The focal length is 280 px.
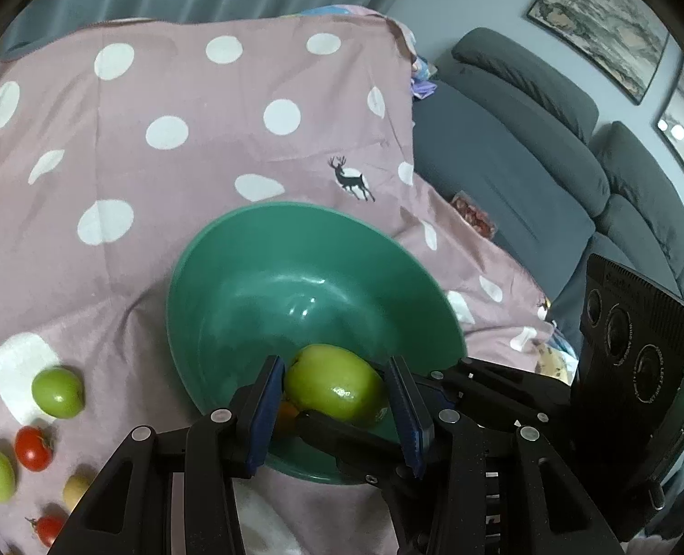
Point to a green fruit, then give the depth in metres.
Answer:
[333, 381], 0.106 metres

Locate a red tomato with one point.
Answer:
(32,448)

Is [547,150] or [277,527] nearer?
[277,527]

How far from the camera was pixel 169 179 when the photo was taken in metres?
0.283

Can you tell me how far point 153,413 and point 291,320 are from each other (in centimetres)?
13.9

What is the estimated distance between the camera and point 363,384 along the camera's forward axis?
0.110 metres

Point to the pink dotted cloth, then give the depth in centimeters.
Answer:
(110, 160), 24.8 centimeters

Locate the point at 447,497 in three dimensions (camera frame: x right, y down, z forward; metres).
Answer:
(0.024, 0.049, 0.046)

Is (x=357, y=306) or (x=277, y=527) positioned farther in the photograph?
(x=357, y=306)

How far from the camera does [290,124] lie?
1.429ft

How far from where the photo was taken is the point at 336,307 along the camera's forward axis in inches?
10.47

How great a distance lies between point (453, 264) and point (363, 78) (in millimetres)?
401

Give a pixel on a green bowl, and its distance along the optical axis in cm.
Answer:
[192, 262], 15.0 cm

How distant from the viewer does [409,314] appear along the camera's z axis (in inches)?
9.81

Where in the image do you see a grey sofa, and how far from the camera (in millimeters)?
(521, 160), 602 millimeters

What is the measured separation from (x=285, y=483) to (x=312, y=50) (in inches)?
24.88

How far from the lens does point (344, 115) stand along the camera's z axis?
1.515ft

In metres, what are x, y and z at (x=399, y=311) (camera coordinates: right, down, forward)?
(0.054, 0.031, 0.257)

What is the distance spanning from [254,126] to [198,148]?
11.3 cm

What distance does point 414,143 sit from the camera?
60.5 centimetres

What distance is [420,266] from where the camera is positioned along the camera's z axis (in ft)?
0.784

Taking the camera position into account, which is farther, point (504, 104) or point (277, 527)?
point (504, 104)
